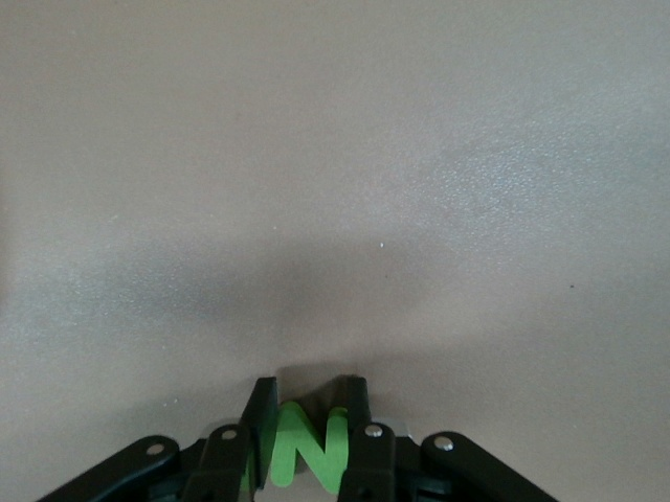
Question: Estimate depth: the point at (625, 30). Report lengths in mm.
Answer: 152

Question: Estimate depth: the brown table located at (335, 157). Report lengths in mm.
Answer: 160

Question: Estimate depth: the point at (396, 437). Report lengths in mm.
Answer: 121

Question: Estimate depth: the point at (97, 52). Report lengths in mm.
Answer: 165

Question: Estimate depth: the point at (354, 253). Report lengths in mm.
Answer: 160

Question: Estimate depth: the point at (578, 197). Report lengths in mm.
Answer: 154

Question: I'm wondering how far the brown table located at (335, 157) is from the point at (253, 192). Report lengths in mm.
Answer: 35

